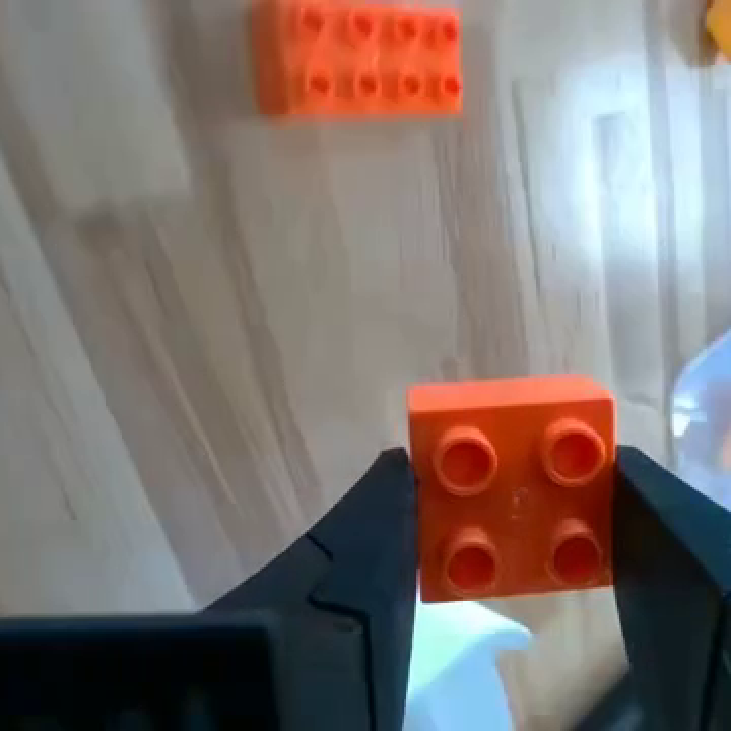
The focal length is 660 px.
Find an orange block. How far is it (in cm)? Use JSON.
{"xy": [514, 435], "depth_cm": 9.7}
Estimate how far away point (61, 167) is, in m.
0.17
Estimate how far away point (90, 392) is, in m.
0.18
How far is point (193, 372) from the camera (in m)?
0.20
